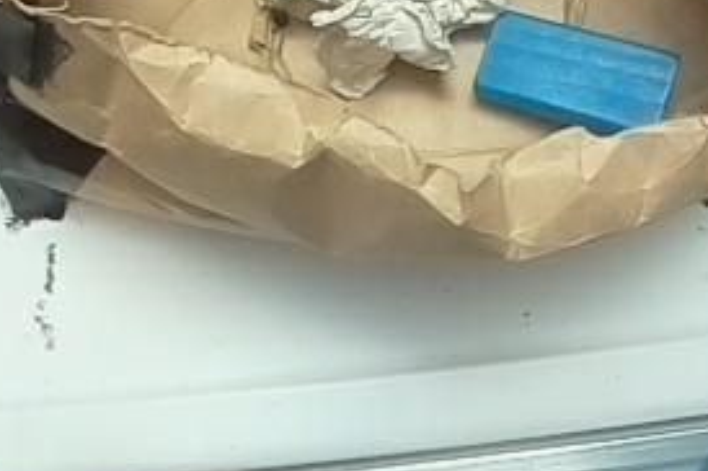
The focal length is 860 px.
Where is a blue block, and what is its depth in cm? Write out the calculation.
Position in the image: (580, 71)
Edge pixels: (484, 54), (669, 103)
Size in pixels = sqrt((669 - 484)**2 + (103 - 54)**2) = 191 px
Real size ~ 6.2 cm
Distance = focal length * real size / size in pixels = 860 * 6.2 / 191 = 27.9 cm
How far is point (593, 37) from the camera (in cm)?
28.0
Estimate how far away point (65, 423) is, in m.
0.29
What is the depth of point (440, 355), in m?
0.29
